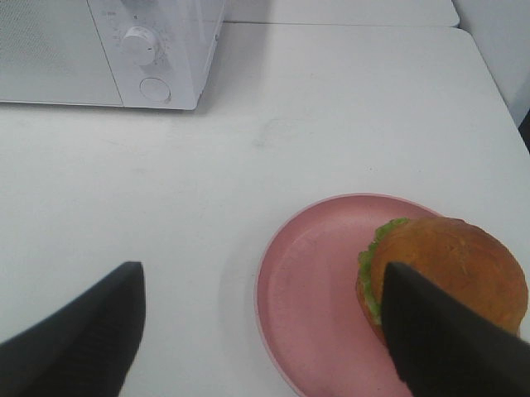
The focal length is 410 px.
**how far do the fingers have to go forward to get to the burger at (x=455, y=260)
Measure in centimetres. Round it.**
14 cm forward.

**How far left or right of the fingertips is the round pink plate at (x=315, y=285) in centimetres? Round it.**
Approximately 5 cm right.

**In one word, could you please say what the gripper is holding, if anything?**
Nothing

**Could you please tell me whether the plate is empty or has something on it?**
Has something on it

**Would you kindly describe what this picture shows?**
A burger with a green leafy edge sits on a round pink plate on a white surface, with part of a grey object with round knobs behind it and two dark, blurry gripper jaws in front.

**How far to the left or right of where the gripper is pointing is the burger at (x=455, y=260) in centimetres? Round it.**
That's 13 cm right.

